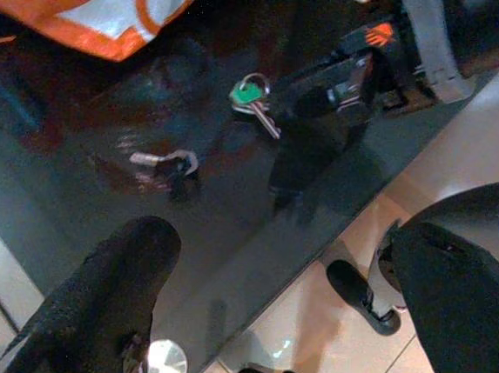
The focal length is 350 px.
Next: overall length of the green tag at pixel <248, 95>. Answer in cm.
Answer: 2.4 cm
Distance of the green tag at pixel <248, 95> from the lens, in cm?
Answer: 25.4 cm
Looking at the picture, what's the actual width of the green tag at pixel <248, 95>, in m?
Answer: 0.016 m
